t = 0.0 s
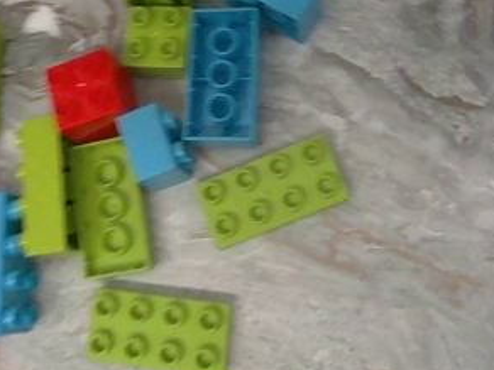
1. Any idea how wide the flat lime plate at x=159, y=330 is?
1.2 inches
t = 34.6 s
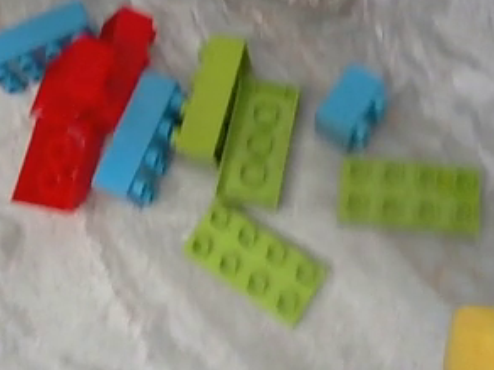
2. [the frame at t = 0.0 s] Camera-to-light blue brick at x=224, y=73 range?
12.3 inches
